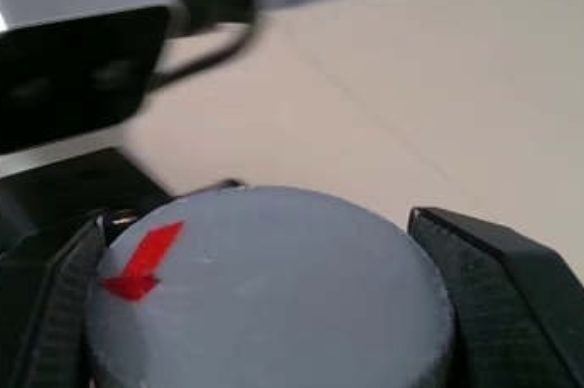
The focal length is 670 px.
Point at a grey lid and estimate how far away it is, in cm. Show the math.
Pixel: (282, 358)
Edge pixels: (88, 336), (451, 336)
Span in the image = 451 - 88 = 363 px
Real span: about 4.3 cm
Distance = focal length * real span / span in the image = 670 * 4.3 / 363 = 7.9 cm
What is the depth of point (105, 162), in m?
0.163
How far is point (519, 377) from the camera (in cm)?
6.8
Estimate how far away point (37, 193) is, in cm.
15.1
